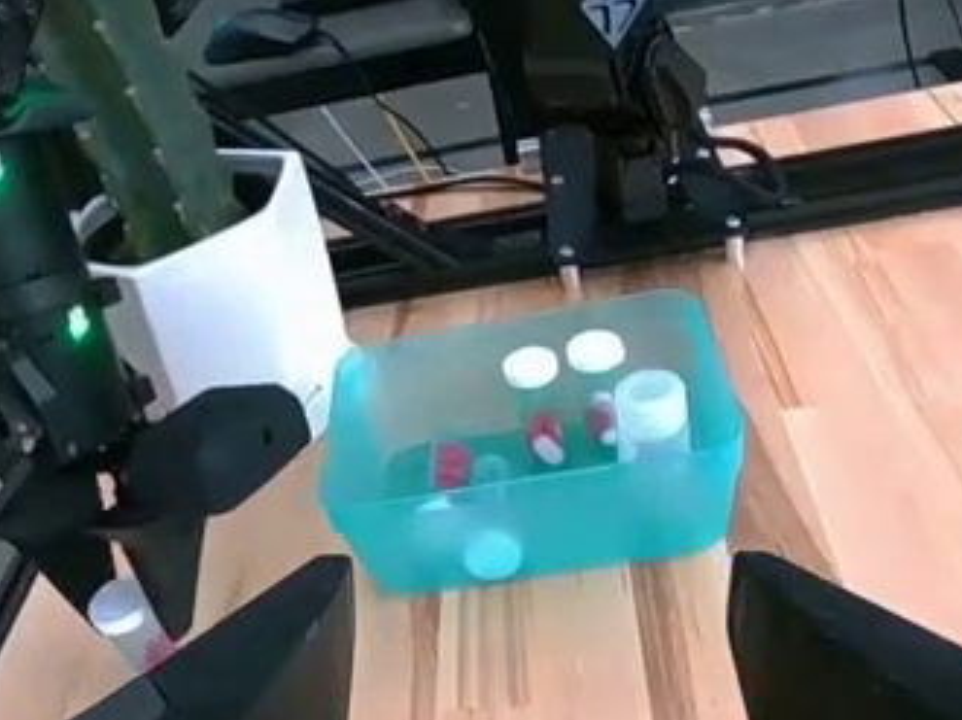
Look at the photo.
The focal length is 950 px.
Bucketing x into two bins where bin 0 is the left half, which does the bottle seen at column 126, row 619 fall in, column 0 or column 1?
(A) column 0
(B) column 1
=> A
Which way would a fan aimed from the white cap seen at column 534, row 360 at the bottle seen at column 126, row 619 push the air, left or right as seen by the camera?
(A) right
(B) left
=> B
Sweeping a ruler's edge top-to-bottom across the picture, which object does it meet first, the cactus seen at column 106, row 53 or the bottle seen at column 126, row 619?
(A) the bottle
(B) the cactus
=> B
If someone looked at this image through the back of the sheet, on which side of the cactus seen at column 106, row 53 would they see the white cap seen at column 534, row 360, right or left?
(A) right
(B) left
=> B
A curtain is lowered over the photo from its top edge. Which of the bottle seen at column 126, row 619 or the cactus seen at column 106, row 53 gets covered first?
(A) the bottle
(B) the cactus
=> B
